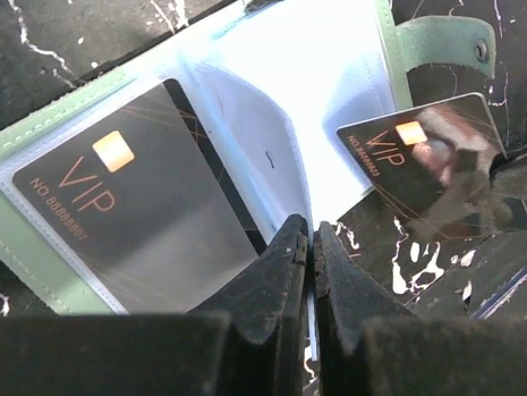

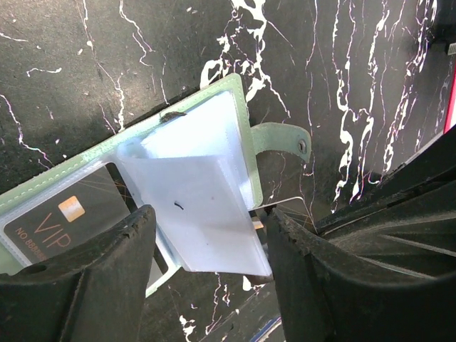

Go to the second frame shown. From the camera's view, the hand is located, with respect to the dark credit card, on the right.
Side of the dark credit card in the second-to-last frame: right.
